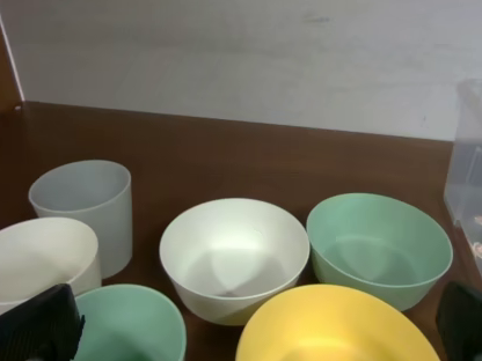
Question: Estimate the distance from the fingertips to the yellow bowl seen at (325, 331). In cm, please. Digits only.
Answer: 19.4

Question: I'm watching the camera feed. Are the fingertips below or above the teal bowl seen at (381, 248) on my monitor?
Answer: below

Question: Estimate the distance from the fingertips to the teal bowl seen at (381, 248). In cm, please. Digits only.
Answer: 29.7

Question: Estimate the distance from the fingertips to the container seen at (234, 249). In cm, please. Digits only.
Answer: 26.3

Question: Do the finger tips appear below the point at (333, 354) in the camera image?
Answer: no

